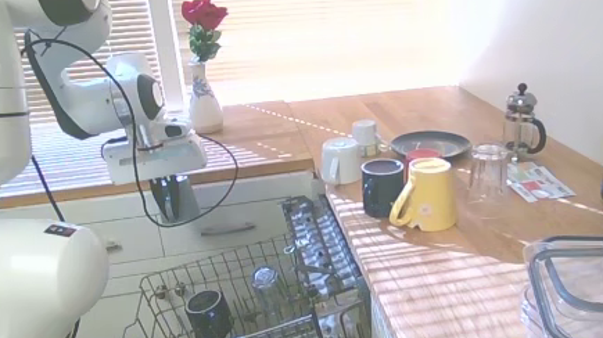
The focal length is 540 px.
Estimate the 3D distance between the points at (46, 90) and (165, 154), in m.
0.28
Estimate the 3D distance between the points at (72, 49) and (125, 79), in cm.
18.7
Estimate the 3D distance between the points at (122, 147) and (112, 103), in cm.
16.9
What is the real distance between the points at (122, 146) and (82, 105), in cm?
17.0
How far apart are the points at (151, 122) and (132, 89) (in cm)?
12.2
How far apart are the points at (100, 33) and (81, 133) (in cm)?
26.2
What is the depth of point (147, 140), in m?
1.08
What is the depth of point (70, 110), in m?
0.94
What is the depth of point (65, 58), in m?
0.80
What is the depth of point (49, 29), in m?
0.75
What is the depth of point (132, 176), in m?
1.12
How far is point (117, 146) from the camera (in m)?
1.12
